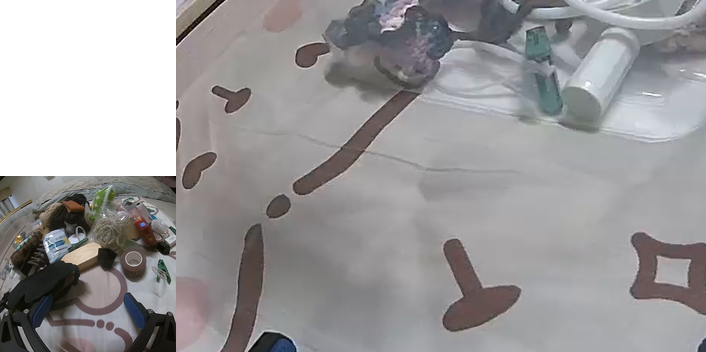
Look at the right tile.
Please work out how wide the white bottle at pixel <597, 76> is. Something like 20 mm.
how far away is the white bottle at pixel <597, 76> from the camera in this shot Close to 189 mm.
